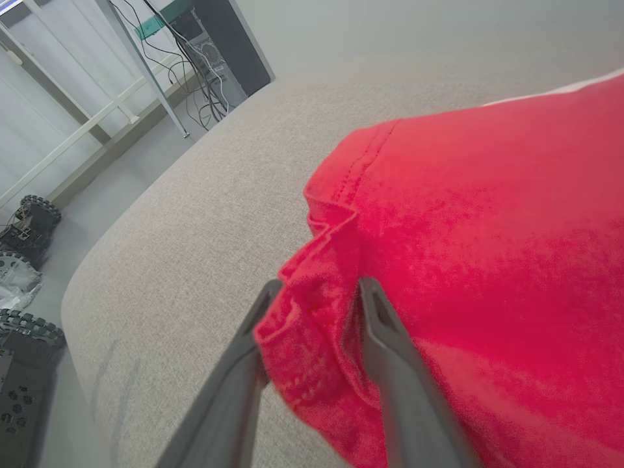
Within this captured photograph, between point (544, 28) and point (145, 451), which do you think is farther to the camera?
point (544, 28)

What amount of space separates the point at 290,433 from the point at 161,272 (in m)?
0.19

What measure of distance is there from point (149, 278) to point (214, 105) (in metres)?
1.36

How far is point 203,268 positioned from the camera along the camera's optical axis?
24.1cm

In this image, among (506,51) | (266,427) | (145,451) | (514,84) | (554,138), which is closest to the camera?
(554,138)

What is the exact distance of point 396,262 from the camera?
4.09 inches

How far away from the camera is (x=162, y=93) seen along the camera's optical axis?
1.46 m

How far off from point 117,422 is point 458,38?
42.4cm

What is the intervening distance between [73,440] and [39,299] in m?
0.70

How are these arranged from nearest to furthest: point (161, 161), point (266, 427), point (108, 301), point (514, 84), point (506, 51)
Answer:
point (266, 427) → point (514, 84) → point (506, 51) → point (108, 301) → point (161, 161)

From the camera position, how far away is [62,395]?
720 mm

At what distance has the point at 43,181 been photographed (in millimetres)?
1607

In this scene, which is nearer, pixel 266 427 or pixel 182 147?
pixel 266 427

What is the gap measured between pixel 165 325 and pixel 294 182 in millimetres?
141

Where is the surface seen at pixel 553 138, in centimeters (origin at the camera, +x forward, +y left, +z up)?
(10.3, -7.8, 3.1)

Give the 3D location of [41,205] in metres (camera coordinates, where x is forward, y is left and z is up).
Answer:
(1.436, 1.210, 0.127)

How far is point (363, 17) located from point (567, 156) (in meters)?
0.68

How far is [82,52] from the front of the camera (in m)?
1.61

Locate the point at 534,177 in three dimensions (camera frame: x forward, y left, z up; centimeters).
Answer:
(9.6, -6.7, 1.7)

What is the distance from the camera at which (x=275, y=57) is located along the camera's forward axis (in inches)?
34.30

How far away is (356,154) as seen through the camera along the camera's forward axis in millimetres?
132

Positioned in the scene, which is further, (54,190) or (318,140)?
(54,190)

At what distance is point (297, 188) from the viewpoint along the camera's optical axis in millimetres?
244
